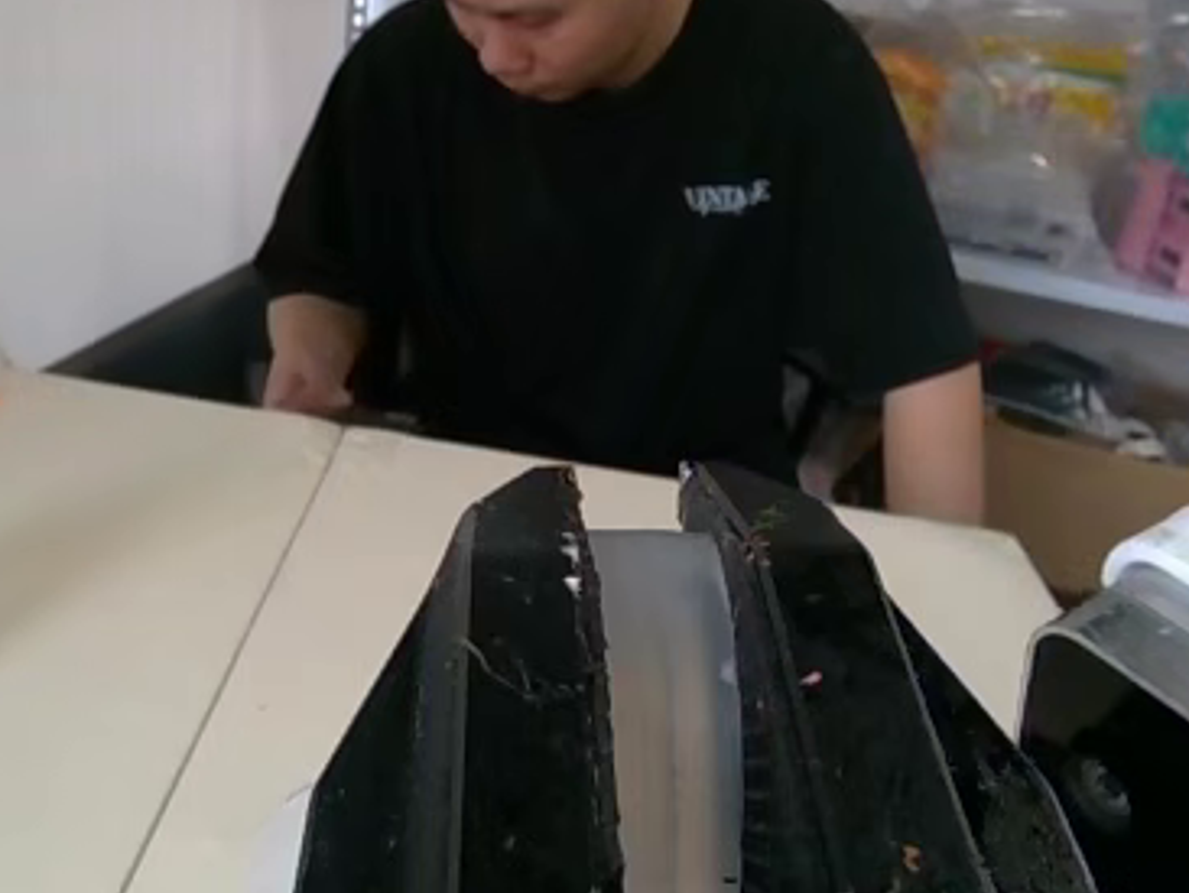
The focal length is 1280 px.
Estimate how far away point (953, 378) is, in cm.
95.9
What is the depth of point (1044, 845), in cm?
6.7
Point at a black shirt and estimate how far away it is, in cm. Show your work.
Pixel: (599, 271)
Edge pixels: (267, 284), (923, 192)
Apparent span = √((923 - 267)² + (284 - 192)²) = 662 px
Real span ≈ 53.6 cm
Distance from the camera = focal length × real span / apparent span = 1280 × 53.6 / 662 = 103.6 cm
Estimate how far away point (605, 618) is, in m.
0.083
